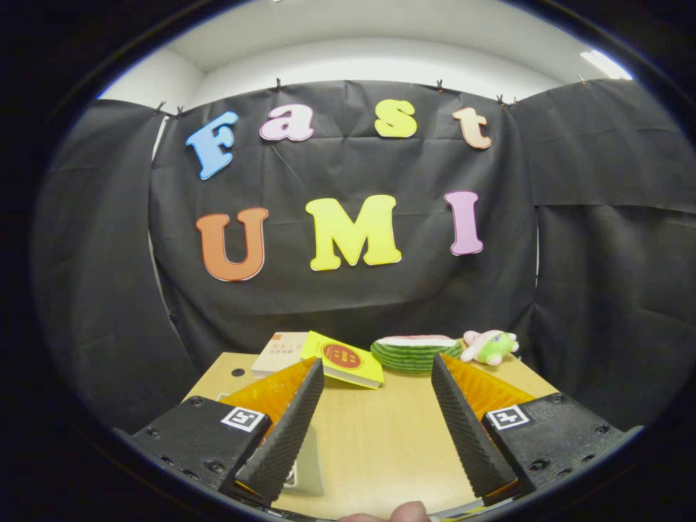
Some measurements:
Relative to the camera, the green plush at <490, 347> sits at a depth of 62 centimetres.
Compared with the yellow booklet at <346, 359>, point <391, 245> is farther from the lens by 25 centimetres.
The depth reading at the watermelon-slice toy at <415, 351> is 63 centimetres.
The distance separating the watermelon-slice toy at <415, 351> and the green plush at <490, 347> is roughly 26 centimetres.
